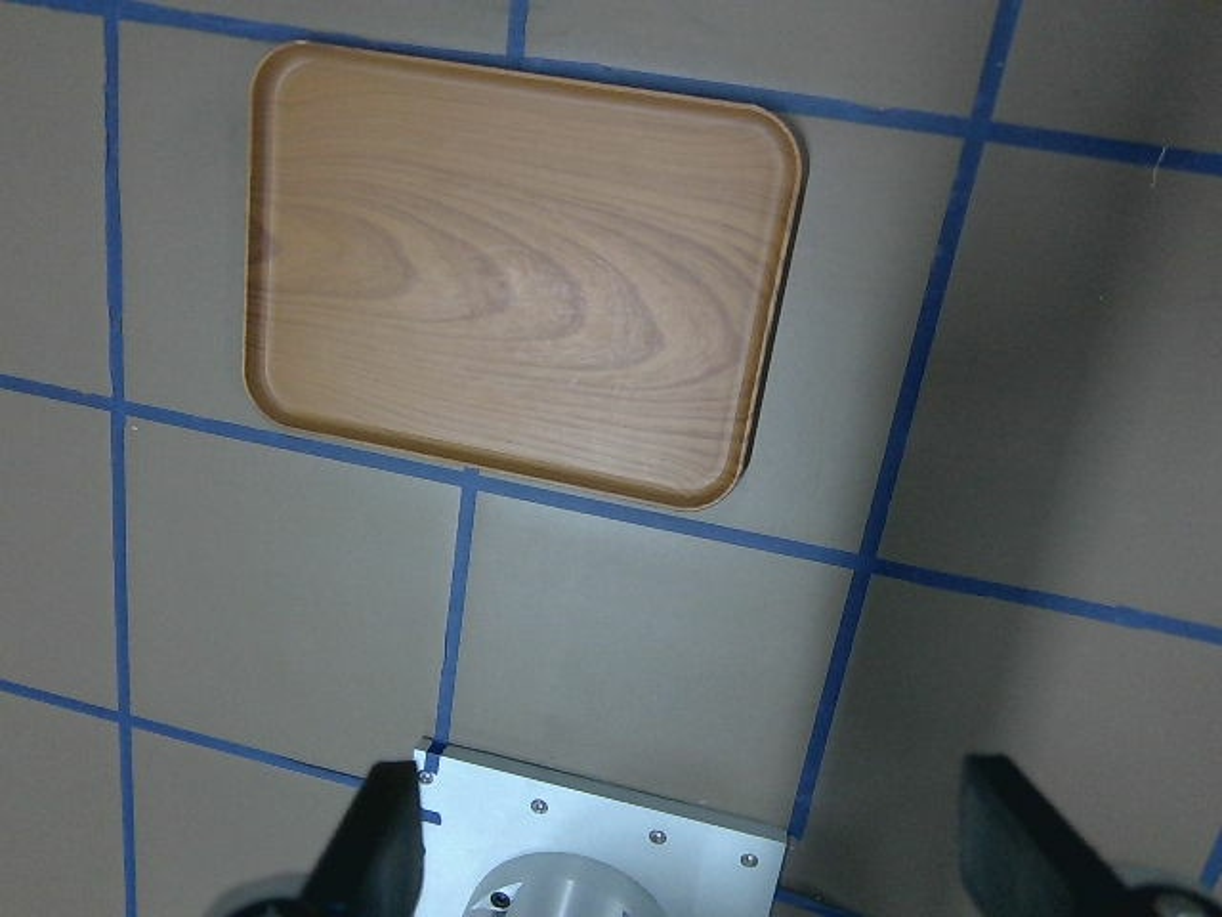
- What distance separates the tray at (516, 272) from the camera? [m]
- approximately 0.498 meters
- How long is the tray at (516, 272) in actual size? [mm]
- approximately 310 millimeters
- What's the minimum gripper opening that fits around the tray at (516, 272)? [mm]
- approximately 221 millimeters
